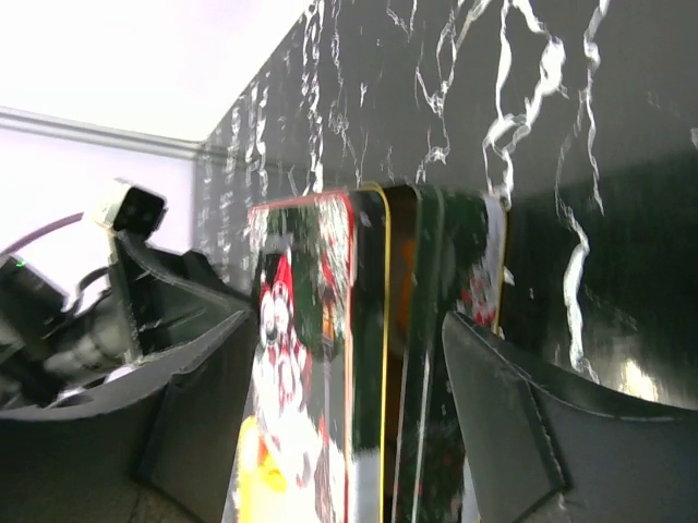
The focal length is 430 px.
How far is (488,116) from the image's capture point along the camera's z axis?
0.711ft

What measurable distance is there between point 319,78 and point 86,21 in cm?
31.6

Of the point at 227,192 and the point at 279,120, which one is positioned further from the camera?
the point at 227,192

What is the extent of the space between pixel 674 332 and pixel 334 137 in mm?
275

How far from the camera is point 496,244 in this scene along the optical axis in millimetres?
178

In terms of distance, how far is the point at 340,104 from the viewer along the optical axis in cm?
34.6

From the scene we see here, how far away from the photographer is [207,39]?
0.514 metres

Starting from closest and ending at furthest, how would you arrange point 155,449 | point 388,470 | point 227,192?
point 155,449, point 388,470, point 227,192

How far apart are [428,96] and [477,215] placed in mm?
119

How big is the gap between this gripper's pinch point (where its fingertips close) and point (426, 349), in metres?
0.039

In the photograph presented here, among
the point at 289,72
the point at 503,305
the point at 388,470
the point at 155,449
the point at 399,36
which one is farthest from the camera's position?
the point at 289,72

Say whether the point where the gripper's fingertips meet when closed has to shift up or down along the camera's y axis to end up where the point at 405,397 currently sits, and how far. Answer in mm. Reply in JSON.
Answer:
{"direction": "down", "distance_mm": 33}

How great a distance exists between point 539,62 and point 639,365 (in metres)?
0.136

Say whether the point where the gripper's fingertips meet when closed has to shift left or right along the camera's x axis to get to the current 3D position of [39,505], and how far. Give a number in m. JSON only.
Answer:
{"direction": "left", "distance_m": 0.038}

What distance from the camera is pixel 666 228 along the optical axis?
0.147m

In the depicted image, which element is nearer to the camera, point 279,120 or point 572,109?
point 572,109

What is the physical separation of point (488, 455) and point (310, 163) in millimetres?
326

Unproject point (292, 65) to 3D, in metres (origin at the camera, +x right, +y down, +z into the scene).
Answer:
(-0.062, -0.206, 0.436)

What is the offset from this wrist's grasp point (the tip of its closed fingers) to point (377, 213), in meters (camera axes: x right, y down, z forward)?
(0.011, -0.039, 0.012)

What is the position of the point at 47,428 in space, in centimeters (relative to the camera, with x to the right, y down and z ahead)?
(-3.6, 1.9, 5.0)

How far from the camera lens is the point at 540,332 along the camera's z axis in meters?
0.185

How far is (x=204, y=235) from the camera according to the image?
718 mm

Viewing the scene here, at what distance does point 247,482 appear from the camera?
0.462 meters

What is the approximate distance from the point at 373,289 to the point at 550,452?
10.0cm

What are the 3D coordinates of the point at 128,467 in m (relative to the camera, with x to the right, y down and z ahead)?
(-0.036, 0.032, 0.067)

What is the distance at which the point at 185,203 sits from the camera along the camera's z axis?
2.804 feet

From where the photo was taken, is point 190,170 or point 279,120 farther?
point 190,170
